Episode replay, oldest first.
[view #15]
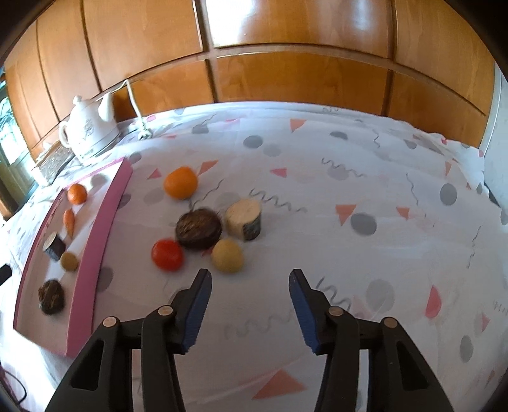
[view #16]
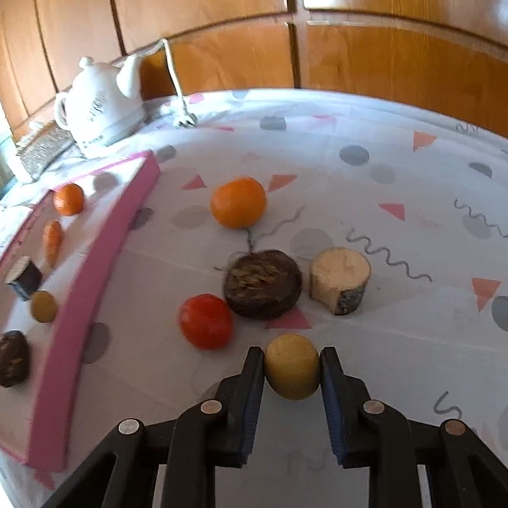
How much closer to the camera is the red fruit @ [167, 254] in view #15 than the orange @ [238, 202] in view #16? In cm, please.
2.6 cm
